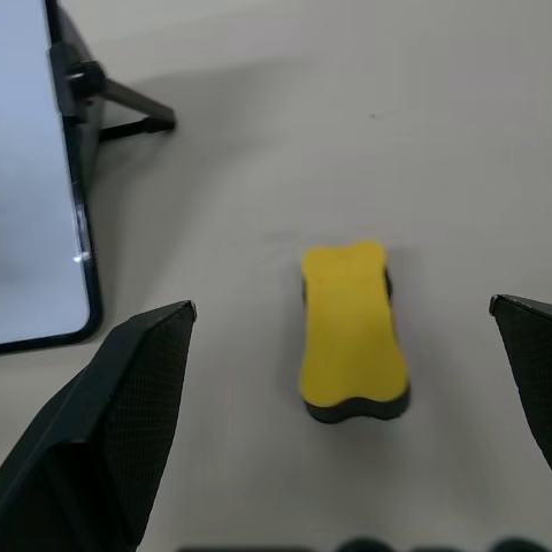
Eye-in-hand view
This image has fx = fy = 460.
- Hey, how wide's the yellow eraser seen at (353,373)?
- 3.3 centimeters.
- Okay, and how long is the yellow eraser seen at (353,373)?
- 6.8 centimeters.
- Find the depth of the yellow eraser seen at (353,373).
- 16.0 centimeters.
